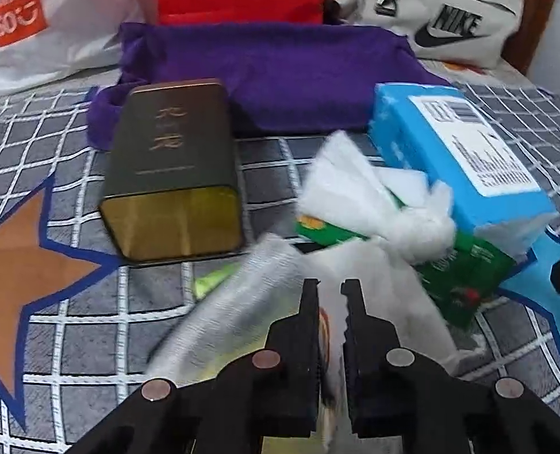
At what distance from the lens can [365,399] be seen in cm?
7.1

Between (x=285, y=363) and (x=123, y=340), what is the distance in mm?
139

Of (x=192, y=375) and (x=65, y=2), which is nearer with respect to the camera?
(x=192, y=375)

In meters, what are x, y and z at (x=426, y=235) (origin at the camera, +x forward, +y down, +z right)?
(0.166, 0.005, 0.073)

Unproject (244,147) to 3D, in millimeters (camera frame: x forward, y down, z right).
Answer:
(292, -66, -31)

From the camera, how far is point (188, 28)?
392mm

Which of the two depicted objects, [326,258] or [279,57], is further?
[279,57]

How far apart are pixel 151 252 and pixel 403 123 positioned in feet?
0.65

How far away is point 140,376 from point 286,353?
4.87 inches

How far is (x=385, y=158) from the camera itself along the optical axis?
0.28 meters

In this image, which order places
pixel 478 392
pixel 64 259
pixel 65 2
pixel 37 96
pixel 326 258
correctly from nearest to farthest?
pixel 478 392, pixel 326 258, pixel 64 259, pixel 65 2, pixel 37 96

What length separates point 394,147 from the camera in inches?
10.42

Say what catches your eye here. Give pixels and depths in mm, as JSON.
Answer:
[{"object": "thin translucent pouch", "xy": [230, 306], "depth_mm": 130}, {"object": "purple towel", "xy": [276, 70], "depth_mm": 383}, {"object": "dark tin box", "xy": [173, 168], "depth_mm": 182}, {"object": "green packet", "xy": [461, 272], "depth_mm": 186}, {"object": "knotted white cloth", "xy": [392, 214], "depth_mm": 174}]

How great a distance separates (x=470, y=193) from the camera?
0.632ft

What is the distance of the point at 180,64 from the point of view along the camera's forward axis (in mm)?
382

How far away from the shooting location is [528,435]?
0.155ft

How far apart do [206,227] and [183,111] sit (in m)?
0.08

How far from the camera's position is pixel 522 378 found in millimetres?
169
